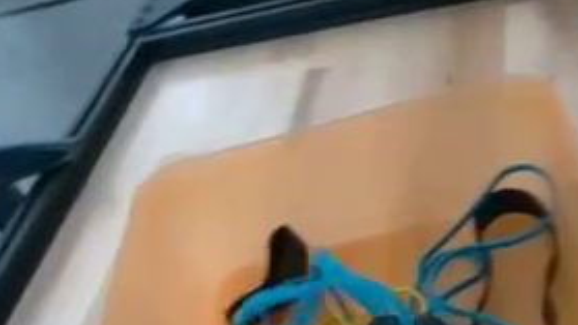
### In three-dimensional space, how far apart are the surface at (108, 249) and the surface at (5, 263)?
0.059 meters

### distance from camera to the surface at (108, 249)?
0.395 meters

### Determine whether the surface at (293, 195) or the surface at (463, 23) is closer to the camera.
the surface at (293, 195)

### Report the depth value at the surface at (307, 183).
0.320 meters

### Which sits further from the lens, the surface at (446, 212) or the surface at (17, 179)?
the surface at (17, 179)

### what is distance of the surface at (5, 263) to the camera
0.395 meters

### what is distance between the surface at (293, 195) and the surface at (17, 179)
0.216 meters

